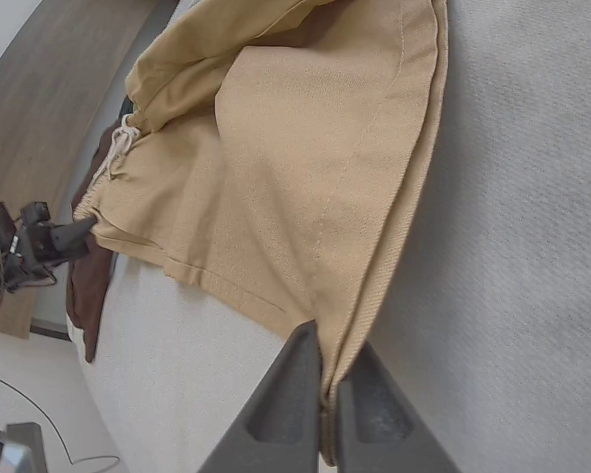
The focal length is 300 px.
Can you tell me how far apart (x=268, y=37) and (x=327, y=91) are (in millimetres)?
76

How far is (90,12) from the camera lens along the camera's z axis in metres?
0.81

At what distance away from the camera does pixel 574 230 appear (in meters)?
0.06

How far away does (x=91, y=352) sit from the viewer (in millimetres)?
450

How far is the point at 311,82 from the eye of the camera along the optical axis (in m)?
0.14

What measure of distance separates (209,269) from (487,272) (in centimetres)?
15.5

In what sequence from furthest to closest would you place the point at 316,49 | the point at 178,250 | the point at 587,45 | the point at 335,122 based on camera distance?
the point at 178,250 → the point at 316,49 → the point at 335,122 → the point at 587,45

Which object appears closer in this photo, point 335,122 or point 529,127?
point 529,127

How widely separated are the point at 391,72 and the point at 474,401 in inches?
4.88

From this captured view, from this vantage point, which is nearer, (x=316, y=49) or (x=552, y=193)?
(x=552, y=193)

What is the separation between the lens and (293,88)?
0.462 feet

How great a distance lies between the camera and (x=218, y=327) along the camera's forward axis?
18.7 centimetres

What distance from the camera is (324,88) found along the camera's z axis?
131mm

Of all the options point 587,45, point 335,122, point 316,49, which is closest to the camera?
point 587,45

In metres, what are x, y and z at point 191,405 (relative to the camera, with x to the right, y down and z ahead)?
(-0.070, 0.115, 0.195)

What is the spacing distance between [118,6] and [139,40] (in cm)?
17.8

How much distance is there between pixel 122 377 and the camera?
1.038 feet

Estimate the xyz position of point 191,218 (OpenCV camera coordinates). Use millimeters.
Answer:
(-72, -11, 207)

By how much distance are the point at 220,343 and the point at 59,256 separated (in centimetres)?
31.2

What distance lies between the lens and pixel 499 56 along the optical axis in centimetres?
8.4

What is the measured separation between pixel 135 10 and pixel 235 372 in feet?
4.39

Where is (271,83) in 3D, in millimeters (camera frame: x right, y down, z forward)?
(-14, -81, 149)
